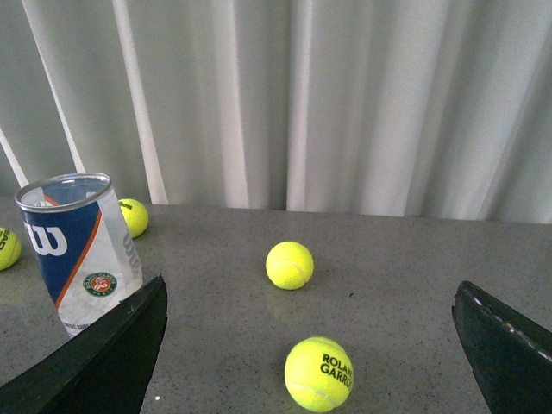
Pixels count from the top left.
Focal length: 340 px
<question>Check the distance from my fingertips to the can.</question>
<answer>about 27.1 cm</answer>
